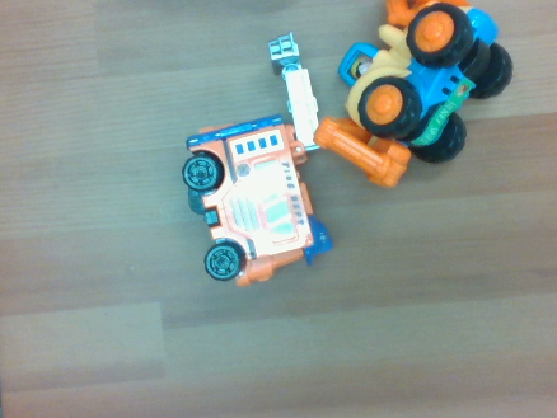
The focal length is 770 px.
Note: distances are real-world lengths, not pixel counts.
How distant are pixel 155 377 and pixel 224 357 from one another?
41 millimetres

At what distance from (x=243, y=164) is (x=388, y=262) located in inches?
4.16

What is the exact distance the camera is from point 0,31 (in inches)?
17.83

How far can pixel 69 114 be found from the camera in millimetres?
450

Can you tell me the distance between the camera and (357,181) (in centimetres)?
44.6

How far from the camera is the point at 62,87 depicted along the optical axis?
451 millimetres

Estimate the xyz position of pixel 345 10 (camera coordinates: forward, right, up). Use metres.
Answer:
(0.450, 0.039, 0.117)

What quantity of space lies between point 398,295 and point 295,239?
0.260 feet

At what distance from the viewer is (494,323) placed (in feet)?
1.45

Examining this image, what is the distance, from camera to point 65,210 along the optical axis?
448mm

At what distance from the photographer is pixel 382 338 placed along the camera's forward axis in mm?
444

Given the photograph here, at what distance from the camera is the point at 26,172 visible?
1.474 feet

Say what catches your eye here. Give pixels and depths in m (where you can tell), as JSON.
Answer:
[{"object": "orange toy truck", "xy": [253, 207], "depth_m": 0.404}, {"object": "orange-and-blue tractor", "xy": [419, 88]}]

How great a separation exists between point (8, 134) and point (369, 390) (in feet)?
0.84

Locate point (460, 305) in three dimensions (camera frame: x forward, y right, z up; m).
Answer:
(0.444, 0.104, -0.055)
